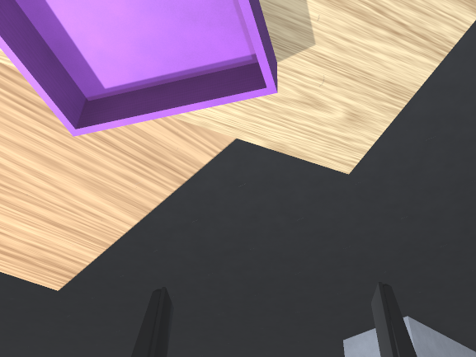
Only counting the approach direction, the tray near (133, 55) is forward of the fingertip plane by 242 mm.
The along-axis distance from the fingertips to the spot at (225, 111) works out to 245 mm.
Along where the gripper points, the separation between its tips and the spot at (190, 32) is 241 mm.
